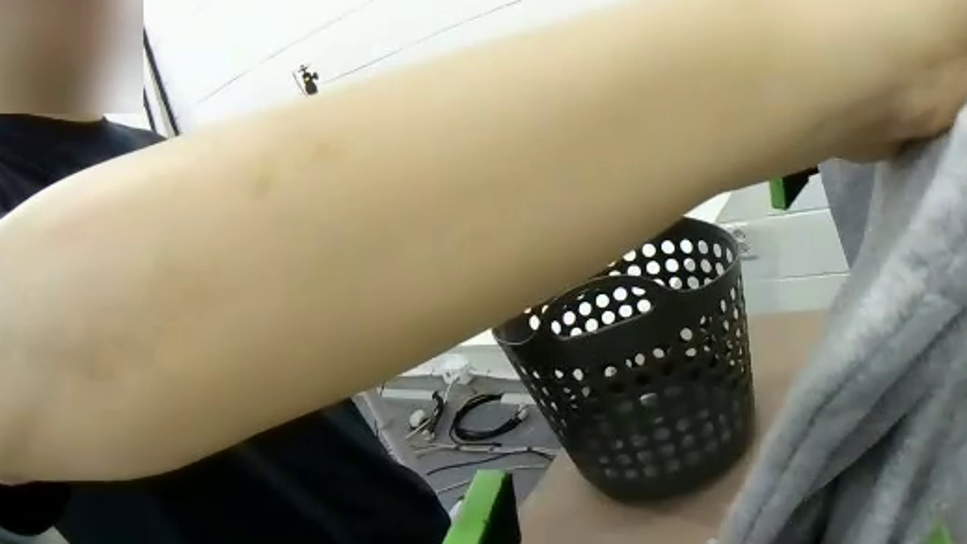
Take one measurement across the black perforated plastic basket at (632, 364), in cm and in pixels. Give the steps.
Real span ≈ 19.6 cm
Opposite edges: (555, 432), (746, 322)
Span in the image = sqrt((746 - 555)^2 + (432 - 322)^2) = 220 px
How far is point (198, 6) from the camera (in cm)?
222.9
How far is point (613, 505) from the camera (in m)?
0.616
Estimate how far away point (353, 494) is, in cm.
52.6
